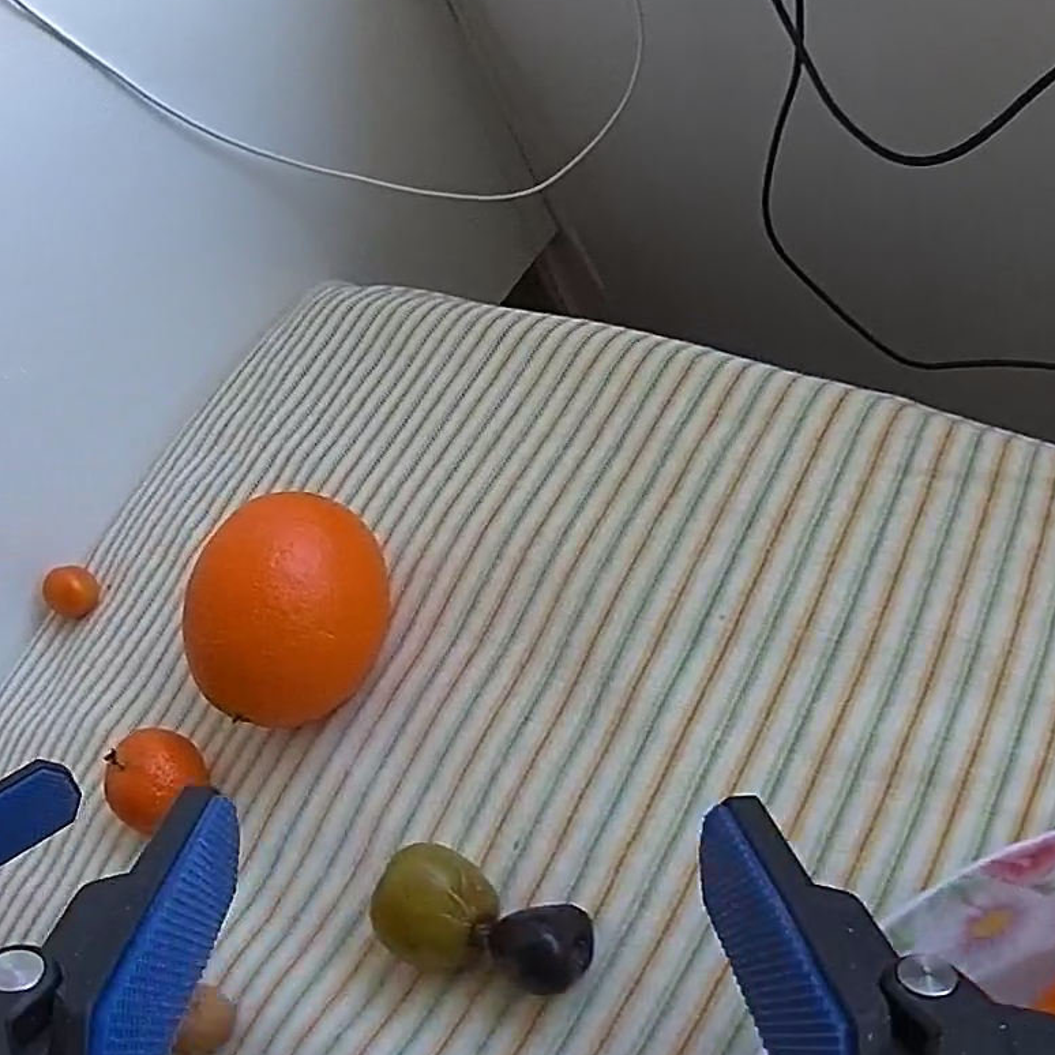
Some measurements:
[request] If this photo were cropped to just its right half, would most of the big orange located at <288, 627> survive the crop?
[reply] no
[request] If a waterline drawn on the image rose steadily from its bottom edge, which of the big orange located at <288, 627> or the dark plum located at <543, 946> would it reach first?
[reply] the dark plum
